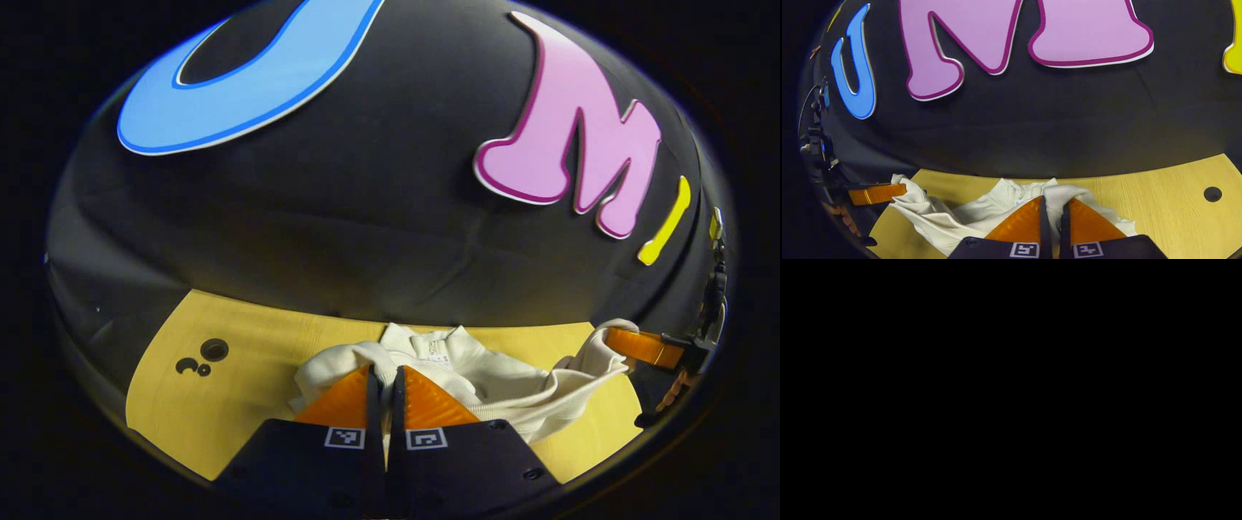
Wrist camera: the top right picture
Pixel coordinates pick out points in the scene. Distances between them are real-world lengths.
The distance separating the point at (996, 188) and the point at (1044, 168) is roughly 157 mm.
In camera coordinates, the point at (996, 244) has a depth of 65 mm.
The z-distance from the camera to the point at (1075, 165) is 353 mm.
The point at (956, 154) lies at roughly 422 mm from the camera.
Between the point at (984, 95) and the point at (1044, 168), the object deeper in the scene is the point at (1044, 168).
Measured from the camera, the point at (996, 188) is 451 mm away.
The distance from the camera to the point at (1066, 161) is 349 mm.
